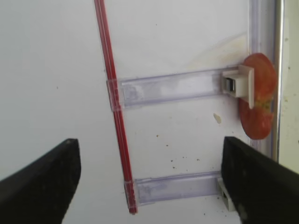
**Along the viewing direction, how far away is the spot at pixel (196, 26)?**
0.255 m.

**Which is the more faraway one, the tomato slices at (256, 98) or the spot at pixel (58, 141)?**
The spot at pixel (58, 141).

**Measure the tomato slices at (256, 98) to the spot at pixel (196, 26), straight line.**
0.101 m.

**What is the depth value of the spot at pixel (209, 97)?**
0.277 m.

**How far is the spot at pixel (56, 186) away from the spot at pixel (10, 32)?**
0.228 m.

